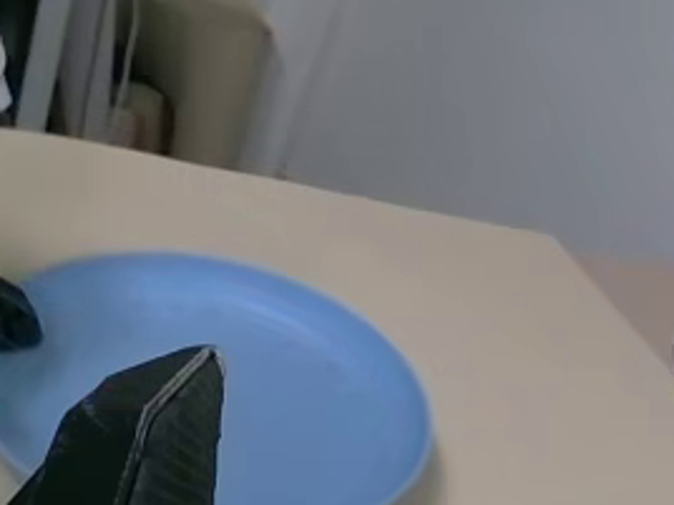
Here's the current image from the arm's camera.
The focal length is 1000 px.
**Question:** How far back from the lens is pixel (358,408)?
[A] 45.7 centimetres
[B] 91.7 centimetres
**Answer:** A

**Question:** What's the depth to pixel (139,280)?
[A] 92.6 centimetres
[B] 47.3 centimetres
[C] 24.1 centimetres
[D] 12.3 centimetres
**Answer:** B

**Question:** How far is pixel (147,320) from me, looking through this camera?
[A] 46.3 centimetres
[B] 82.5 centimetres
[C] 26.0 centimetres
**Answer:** A

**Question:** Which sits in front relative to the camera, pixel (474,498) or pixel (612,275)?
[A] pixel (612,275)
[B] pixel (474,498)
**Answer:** B

